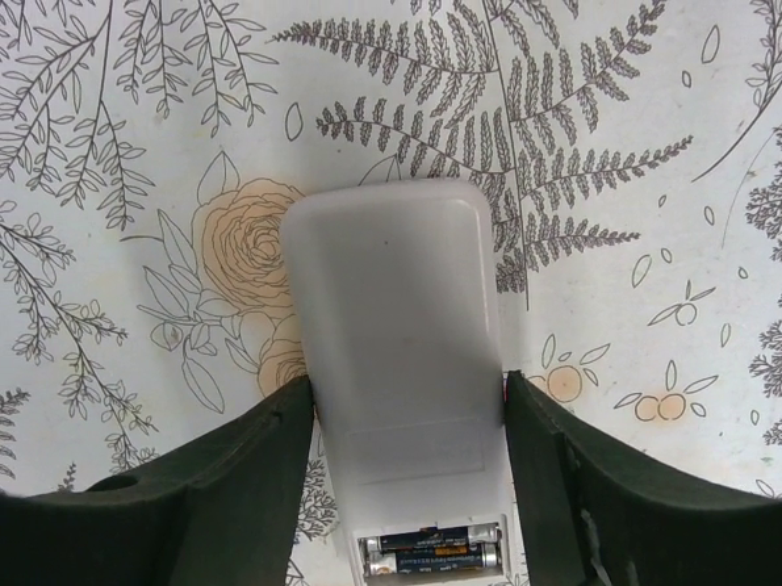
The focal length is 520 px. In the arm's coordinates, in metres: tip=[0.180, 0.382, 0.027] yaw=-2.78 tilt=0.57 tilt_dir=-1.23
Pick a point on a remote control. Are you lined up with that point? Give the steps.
Remote control: pixel (388, 302)
Spot straight below the gripper: (409, 387)
Offset right in the picture ≈ -0.006 m
Offset up in the picture ≈ 0.027 m
Picture right, in the arm's axes = (cos(yaw), sin(yaw)) = (cos(-2.78), sin(-2.78)) = (-0.935, -0.354)
Picture up, in the arm's axes = (-sin(yaw), cos(yaw)) = (0.354, -0.935)
Move = offset right * picture right + offset up * picture up = -0.006 * (-0.935, -0.354) + 0.027 * (0.354, -0.935) = (0.015, -0.023) m
New position = tip + move = (0.180, 0.382) + (0.015, -0.023) = (0.195, 0.359) m
Distance to move = sqrt(0.015^2 + (-0.023)^2) = 0.027 m
Lined up (within 0.02 m)? 0.027 >= 0.02, so no
